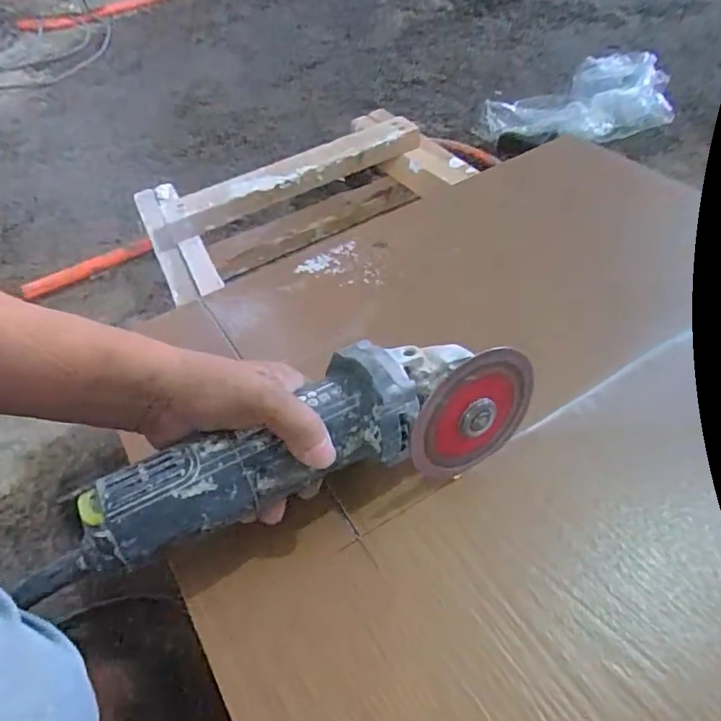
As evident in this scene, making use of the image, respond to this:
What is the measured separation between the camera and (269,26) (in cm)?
128.4

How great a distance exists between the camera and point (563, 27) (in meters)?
1.108

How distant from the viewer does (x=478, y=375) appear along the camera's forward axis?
0.344m

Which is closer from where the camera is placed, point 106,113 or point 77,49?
point 106,113

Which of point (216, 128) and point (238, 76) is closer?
point (216, 128)

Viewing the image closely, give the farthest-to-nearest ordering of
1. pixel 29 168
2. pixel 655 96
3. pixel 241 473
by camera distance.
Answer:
pixel 29 168
pixel 655 96
pixel 241 473

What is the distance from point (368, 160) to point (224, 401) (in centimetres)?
51.3

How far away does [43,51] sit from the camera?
1265 millimetres

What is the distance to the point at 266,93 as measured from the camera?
3.471 feet

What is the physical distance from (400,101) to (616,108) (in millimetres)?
373

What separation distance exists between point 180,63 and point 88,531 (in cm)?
119.8

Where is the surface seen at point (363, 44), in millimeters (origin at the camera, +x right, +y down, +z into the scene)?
(5, -655, 1172)

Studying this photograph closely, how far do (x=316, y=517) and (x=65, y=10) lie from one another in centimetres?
154.0

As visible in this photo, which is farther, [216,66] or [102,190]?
[216,66]

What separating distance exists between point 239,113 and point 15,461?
27.57 inches

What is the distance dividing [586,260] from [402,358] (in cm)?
45.1

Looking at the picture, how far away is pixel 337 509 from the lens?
384mm

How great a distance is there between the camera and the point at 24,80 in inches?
47.32

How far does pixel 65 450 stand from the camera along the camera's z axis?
621 mm

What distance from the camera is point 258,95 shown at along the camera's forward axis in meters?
1.046

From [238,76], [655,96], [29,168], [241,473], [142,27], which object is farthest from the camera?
[142,27]

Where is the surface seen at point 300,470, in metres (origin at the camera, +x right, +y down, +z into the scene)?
(-0.036, 0.066, 0.341)

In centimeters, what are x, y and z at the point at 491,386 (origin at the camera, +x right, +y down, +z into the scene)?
(8.2, 1.6, 35.4)
